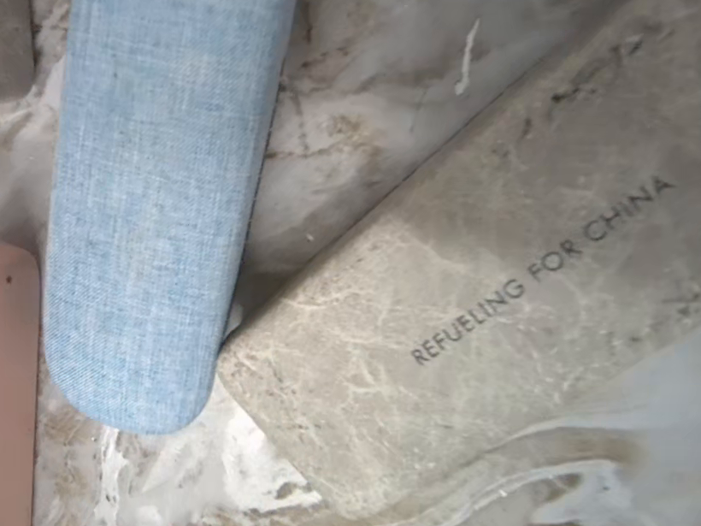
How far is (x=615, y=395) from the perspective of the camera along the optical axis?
20.1 cm

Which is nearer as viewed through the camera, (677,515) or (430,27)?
(430,27)

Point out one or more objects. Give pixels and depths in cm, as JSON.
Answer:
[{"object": "flat grey case", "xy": [620, 199], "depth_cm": 15.2}, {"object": "light blue fabric case", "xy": [165, 137], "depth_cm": 14.5}]

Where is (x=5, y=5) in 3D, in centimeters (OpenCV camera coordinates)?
(-10.5, -7.5, 15.7)

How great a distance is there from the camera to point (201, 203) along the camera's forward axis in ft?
0.494

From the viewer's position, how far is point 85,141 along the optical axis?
0.147 metres

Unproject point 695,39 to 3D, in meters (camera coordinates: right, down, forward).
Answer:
(0.067, -0.043, 0.144)

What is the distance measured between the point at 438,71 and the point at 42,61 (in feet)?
0.416

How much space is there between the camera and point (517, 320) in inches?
6.32

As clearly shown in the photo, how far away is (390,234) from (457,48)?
2.21 inches

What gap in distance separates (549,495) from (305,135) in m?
0.134

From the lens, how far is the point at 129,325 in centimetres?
16.0

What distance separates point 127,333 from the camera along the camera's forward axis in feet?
0.528

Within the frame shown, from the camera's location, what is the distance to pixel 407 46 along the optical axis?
0.575ft

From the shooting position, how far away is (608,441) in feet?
0.673

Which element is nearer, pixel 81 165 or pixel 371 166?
pixel 81 165

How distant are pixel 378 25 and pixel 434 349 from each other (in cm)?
8.6

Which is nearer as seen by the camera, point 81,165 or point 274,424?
point 81,165
